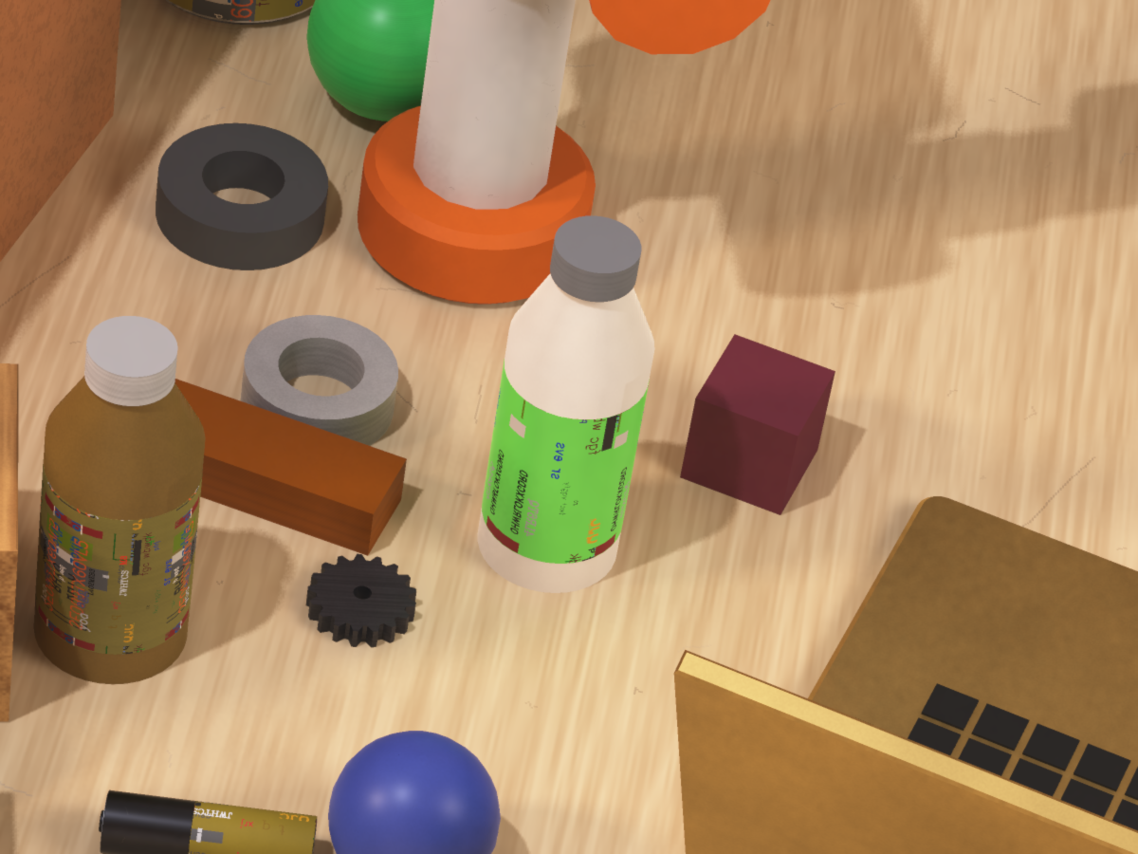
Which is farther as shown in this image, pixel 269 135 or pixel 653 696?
pixel 269 135

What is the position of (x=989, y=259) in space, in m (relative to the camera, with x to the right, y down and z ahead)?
(0.167, -0.067, 1.728)

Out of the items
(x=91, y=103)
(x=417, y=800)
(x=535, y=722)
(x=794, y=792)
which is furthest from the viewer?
(x=91, y=103)

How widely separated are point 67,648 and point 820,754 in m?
0.34

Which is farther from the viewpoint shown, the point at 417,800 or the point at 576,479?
the point at 576,479

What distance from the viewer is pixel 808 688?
154.1cm

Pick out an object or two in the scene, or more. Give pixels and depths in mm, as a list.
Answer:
- block (757,424): 1582 mm

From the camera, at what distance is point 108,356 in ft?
4.67

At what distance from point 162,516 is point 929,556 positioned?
0.974ft

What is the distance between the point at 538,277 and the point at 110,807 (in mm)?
327

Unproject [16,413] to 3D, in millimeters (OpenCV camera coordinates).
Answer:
(-187, -5, 1473)

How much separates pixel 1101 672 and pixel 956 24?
389 mm

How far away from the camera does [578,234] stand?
4.870 ft

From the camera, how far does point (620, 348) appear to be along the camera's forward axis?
4.896 ft

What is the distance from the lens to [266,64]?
5.779ft

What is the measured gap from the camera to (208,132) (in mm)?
1695

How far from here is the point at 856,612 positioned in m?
1.56

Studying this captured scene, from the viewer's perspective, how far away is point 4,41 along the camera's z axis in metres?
1.57
